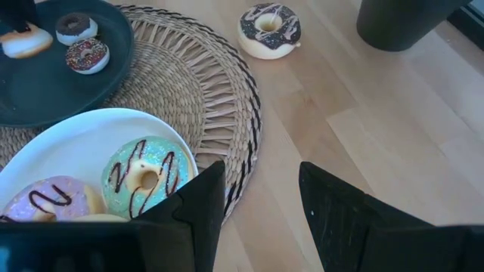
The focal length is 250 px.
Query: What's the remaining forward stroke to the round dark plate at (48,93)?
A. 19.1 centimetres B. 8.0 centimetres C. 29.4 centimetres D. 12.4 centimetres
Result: A
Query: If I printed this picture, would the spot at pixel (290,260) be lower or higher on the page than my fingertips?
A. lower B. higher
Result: A
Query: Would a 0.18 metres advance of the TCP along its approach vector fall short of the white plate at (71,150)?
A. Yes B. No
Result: B
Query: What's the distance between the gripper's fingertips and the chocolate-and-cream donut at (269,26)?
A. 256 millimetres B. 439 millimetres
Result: A
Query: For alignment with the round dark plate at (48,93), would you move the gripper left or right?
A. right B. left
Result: B
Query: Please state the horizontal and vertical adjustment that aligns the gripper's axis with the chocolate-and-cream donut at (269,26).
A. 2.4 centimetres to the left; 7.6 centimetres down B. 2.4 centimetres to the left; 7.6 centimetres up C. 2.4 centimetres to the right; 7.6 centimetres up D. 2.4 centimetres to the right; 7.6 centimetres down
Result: C
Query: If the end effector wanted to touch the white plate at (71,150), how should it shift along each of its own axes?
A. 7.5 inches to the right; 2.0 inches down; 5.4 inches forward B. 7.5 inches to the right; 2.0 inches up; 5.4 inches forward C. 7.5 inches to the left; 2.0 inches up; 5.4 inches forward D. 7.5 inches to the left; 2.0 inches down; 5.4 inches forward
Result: D
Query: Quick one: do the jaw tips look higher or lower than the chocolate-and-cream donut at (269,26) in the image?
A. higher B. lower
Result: B
